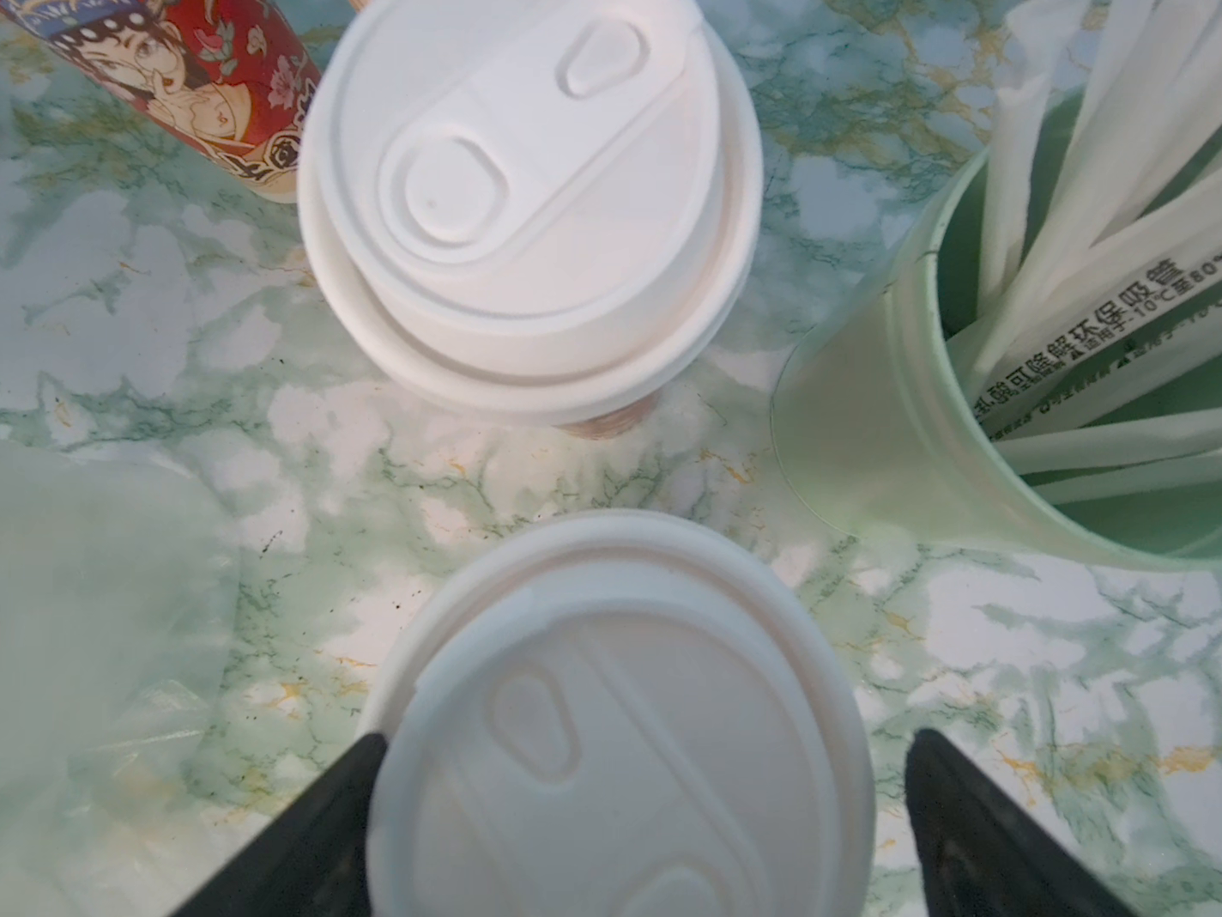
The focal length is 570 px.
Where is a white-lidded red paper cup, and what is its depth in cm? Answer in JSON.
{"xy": [615, 833], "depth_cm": 8.4}
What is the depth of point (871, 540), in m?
0.270
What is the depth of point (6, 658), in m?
0.250
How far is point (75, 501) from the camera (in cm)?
26.0
